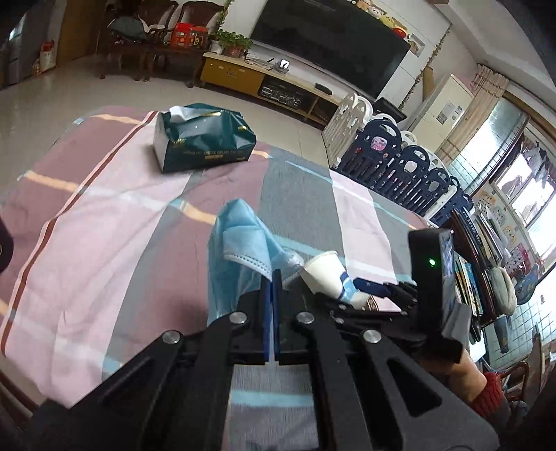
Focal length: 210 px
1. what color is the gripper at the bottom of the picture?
black
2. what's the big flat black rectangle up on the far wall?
a tv
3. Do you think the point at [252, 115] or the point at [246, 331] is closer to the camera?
the point at [246, 331]
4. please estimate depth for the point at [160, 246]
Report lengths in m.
0.223 metres
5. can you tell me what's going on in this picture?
a black gripper reaches over a table with a striped cloth, where a crumpled light blue item and a shiny dark green packet sit, with stacked plastic chairs and a tv in the room behind.
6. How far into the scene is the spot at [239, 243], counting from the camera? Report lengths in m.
0.123 metres
